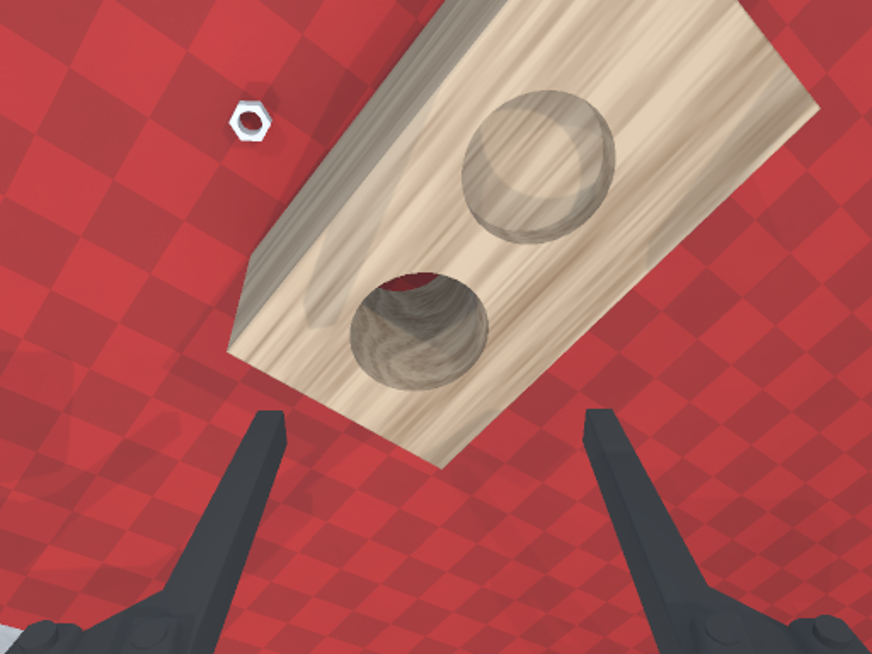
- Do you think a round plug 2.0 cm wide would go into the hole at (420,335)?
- yes
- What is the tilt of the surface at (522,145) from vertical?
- approx. 90 degrees
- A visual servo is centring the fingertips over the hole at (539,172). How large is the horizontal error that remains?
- approx. 5.7 cm
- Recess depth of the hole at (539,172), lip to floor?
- approx. 0.8 cm
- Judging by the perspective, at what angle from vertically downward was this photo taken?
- approx. 33 degrees
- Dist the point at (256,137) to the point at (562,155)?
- approx. 8.6 cm
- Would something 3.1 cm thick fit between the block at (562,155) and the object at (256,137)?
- no
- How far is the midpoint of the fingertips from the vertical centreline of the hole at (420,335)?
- approx. 1.0 cm
